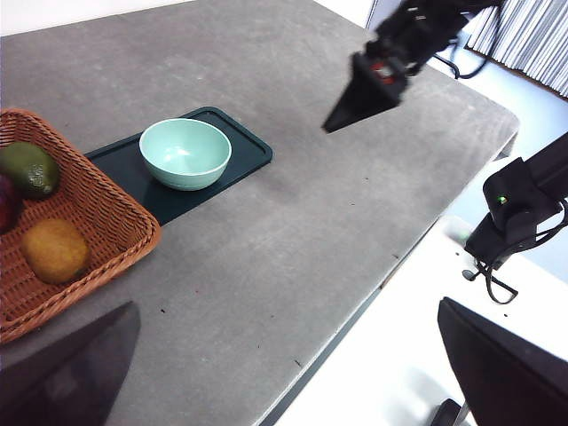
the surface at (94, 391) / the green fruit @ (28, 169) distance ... 17.9 in
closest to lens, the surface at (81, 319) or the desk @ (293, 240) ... The surface at (81, 319)
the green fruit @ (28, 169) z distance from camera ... 18.3 in
